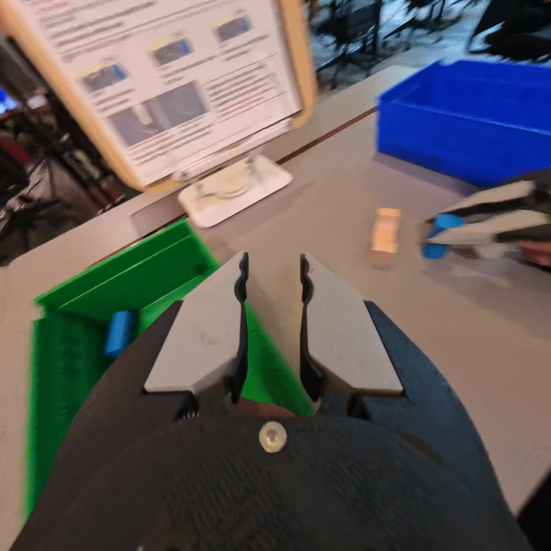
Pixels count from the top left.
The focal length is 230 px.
**Question:** camera to the green bin located at column 125, row 268 distance pls
I need it in mm. Answer in JSON.
**Answer:** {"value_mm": 320}

**Question:** From the camera's viewpoint, is the spot at pixel column 325, row 278 closer in than the spot at pixel column 429, row 93? Answer in JSON.
**Answer:** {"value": true}

**Question:** Of the two, the spot at pixel column 502, row 65 and the spot at pixel column 271, row 31, which one is farther back? Answer in JSON.
**Answer:** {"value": "spot at pixel column 502, row 65"}

